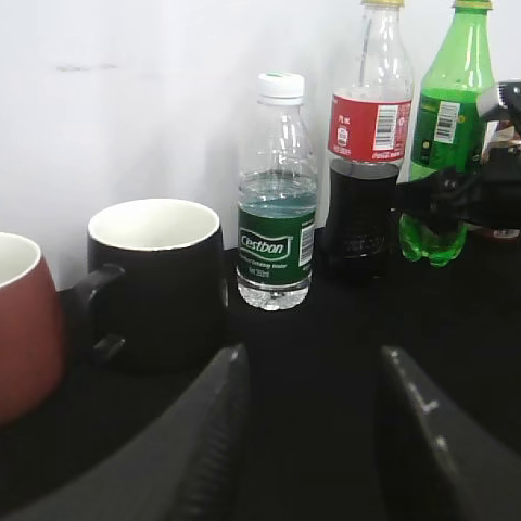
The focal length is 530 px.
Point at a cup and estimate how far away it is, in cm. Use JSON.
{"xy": [9, 353], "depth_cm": 26.1}
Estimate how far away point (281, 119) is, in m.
0.350
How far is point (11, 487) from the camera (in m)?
0.243
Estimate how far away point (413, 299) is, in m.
0.414
